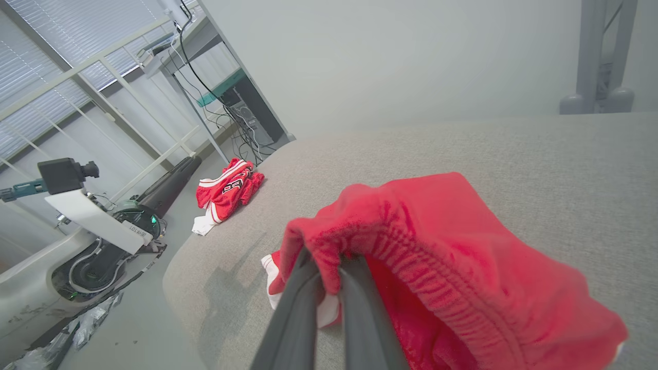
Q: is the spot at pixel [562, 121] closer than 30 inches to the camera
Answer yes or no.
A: Yes.
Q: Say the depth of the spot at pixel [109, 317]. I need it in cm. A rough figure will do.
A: Roughly 144 centimeters from the viewpoint.
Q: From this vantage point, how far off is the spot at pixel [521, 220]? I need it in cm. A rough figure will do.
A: I'd say 23 centimeters.
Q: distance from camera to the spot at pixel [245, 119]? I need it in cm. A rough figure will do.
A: 167 centimeters.
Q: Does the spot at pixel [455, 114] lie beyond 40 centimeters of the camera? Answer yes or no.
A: Yes.
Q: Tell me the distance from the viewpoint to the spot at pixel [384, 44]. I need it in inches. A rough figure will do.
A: The camera is 25 inches from the spot at pixel [384, 44].
